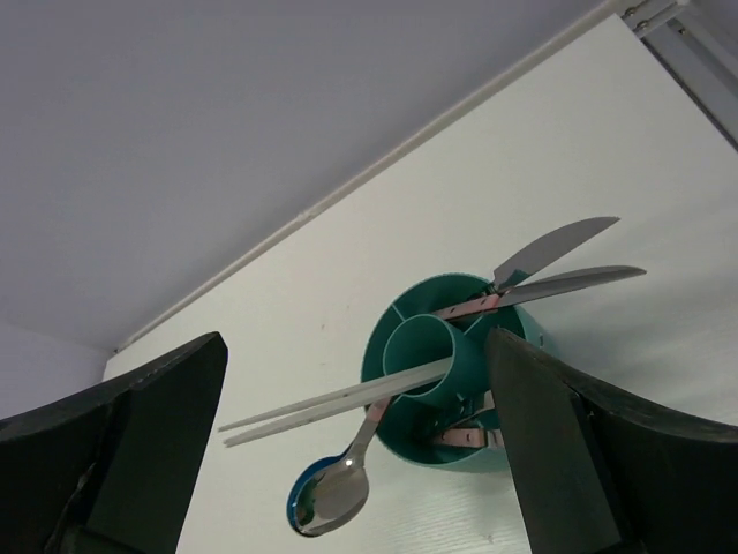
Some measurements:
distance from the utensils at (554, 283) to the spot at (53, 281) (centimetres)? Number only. 90.7
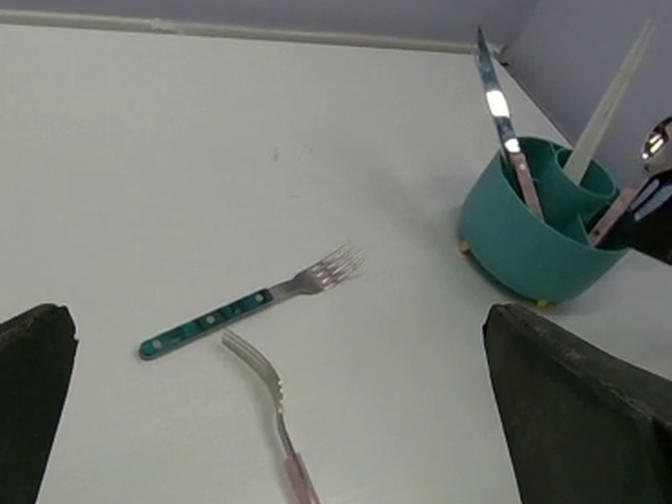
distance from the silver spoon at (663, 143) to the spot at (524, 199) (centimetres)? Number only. 11.9
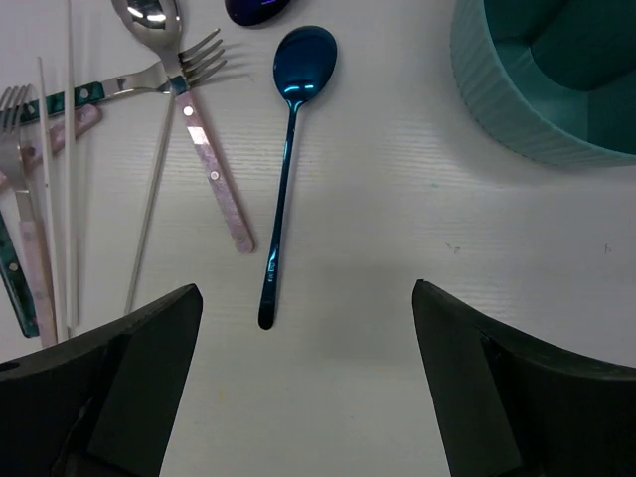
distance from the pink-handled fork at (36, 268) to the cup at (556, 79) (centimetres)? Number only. 38.1
